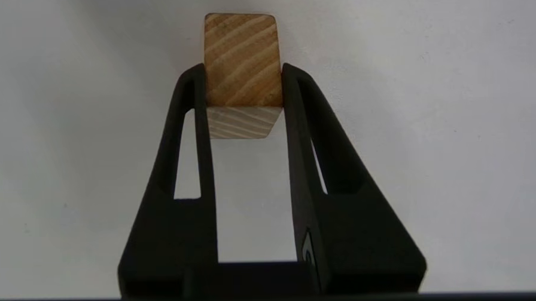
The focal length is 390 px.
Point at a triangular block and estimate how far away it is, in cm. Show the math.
Position in the image: (243, 59)
Endpoints: (206, 77), (280, 73)
Size in pixels = √((280 - 206)² + (77 - 73)²) = 74 px
Physical size ≈ 2.3 cm
Depth = focal length × physical size / size in pixels = 390 × 2.3 / 74 = 12.1 cm
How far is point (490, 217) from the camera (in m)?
0.186
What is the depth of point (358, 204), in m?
0.078
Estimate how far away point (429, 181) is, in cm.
17.4
